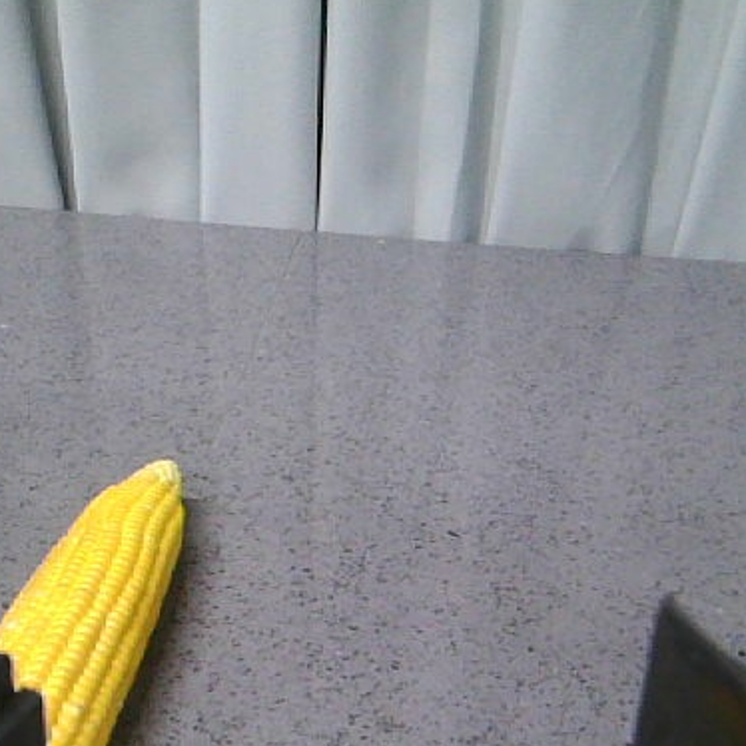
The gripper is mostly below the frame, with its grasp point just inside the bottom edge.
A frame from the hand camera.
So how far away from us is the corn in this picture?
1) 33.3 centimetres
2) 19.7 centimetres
1
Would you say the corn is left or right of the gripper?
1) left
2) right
1
